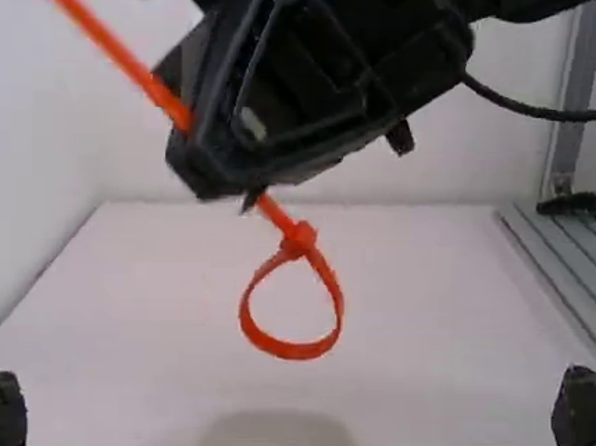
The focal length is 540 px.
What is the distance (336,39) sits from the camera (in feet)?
0.56

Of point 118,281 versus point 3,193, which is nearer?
point 3,193

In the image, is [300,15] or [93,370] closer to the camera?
[300,15]

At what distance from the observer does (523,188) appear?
0.93m

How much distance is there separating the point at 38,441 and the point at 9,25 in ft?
1.66

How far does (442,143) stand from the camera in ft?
2.97

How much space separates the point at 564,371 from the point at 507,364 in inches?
2.19

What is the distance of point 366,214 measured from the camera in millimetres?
912

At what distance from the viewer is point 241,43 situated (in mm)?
145

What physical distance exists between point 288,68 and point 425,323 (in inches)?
20.47

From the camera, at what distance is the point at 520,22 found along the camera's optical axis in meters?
0.24

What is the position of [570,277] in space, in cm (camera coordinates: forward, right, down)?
(68.5, 34.1, 6.7)

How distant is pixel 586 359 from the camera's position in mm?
583

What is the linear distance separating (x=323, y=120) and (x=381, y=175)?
0.79 m

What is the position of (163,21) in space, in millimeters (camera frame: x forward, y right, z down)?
(830, -211, -315)

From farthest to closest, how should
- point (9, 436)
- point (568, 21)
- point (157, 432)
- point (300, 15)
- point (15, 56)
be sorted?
point (568, 21), point (15, 56), point (157, 432), point (300, 15), point (9, 436)

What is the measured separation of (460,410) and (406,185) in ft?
1.59

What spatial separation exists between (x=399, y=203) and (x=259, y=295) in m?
0.37

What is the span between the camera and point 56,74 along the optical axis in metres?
0.81

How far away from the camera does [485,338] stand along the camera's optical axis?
616mm

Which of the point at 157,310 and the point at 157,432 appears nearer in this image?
the point at 157,432

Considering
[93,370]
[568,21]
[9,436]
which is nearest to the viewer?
[9,436]

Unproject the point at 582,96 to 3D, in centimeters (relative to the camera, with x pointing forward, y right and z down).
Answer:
(83.3, 44.0, -19.6)
